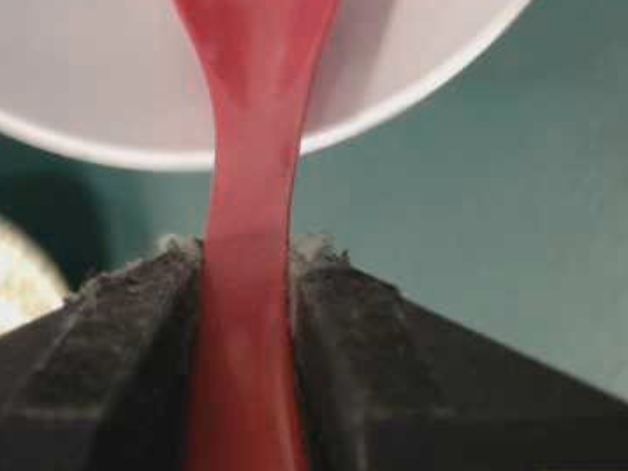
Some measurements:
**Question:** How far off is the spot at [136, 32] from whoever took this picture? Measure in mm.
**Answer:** Roughly 224 millimeters.

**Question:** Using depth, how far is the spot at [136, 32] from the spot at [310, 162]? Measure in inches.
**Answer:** About 2.5 inches apart.

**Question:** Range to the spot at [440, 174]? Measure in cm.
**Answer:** It's roughly 26.8 centimeters from the lens.

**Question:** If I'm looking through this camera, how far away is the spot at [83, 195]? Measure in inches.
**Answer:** 11.1 inches, roughly.

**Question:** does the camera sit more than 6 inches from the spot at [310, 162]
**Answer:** Yes.

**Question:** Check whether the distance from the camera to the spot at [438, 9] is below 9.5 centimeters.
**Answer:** No.

